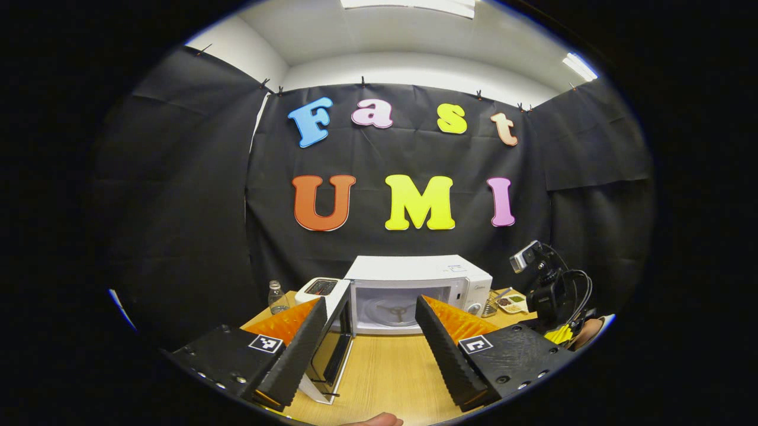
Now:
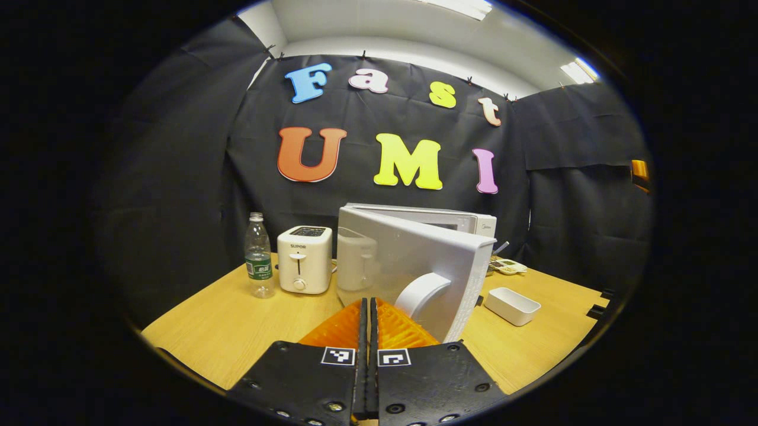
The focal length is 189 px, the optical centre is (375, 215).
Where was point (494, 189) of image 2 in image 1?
[510, 221]
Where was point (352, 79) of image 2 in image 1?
[354, 115]
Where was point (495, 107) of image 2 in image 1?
[509, 123]
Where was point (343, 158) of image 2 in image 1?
[354, 206]
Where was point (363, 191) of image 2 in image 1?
[376, 237]
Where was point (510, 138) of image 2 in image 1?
[529, 155]
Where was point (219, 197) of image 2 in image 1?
[244, 244]
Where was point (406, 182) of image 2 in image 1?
[417, 225]
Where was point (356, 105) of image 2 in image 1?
[362, 145]
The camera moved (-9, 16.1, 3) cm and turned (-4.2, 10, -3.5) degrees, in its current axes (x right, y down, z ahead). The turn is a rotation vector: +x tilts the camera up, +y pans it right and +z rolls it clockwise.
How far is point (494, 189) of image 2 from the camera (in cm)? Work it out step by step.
Match in image 1: (510, 221)
Lens distortion: too large to triangulate
Depth ≈ 88.5 cm
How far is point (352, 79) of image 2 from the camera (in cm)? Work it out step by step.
Match in image 1: (354, 115)
Lens distortion: too large to triangulate
Depth ≈ 74.5 cm
